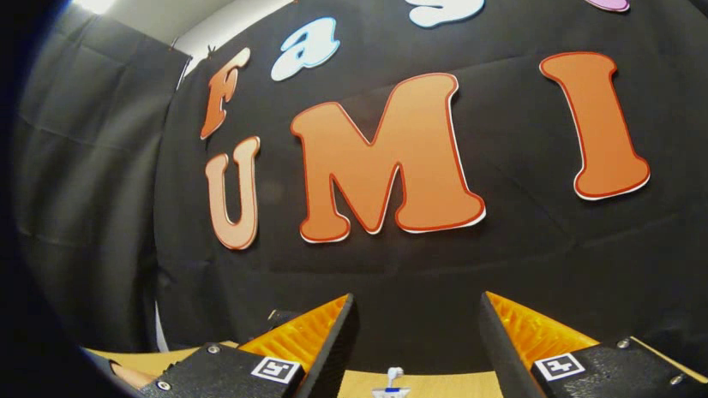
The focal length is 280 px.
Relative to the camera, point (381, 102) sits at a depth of 47 centimeters.
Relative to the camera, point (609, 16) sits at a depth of 23 centimeters.
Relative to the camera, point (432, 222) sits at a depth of 40 centimeters.
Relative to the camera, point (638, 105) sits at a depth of 23 centimeters.
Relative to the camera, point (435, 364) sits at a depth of 41 centimeters.
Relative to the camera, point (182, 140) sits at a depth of 90 centimeters.
